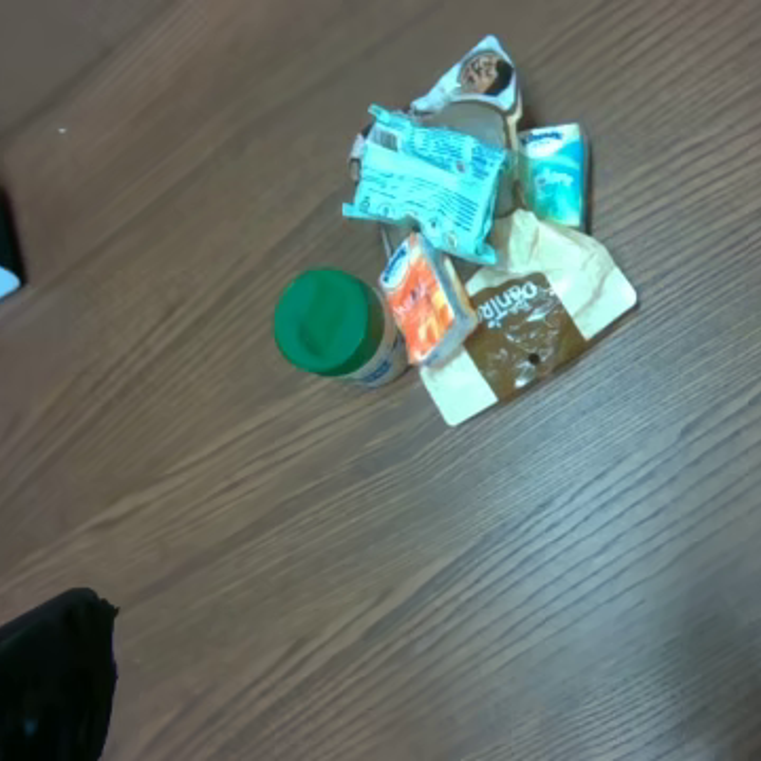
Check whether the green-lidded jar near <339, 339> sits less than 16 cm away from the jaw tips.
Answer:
No
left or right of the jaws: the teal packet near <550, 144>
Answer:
right
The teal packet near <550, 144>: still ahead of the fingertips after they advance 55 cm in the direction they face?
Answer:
No
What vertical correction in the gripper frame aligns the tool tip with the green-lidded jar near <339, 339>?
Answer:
Down: 8.0 cm
